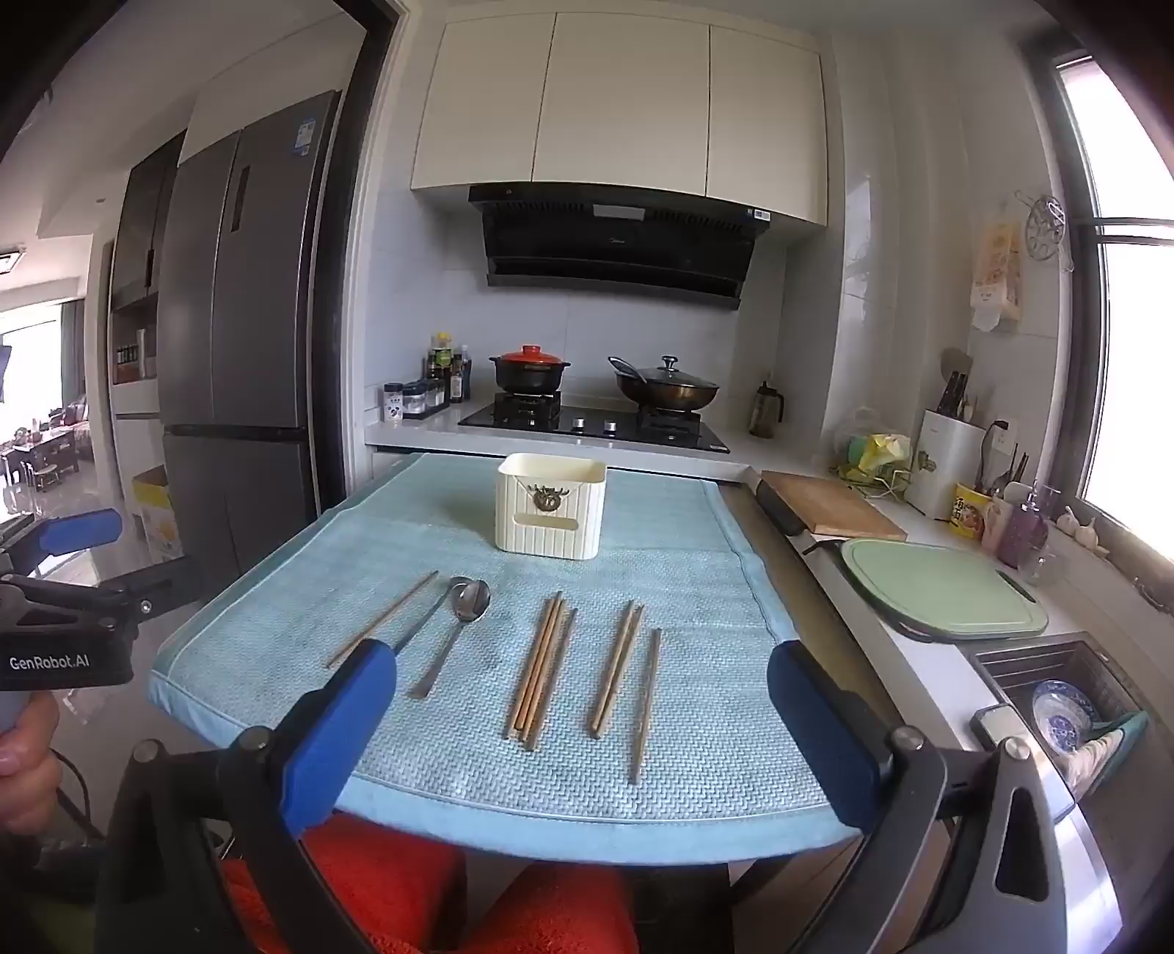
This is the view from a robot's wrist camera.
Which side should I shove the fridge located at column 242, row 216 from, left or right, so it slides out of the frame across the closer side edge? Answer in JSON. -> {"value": "right"}
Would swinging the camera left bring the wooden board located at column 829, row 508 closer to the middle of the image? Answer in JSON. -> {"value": "no"}
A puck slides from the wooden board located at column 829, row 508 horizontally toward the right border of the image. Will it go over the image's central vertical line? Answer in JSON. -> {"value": "no"}
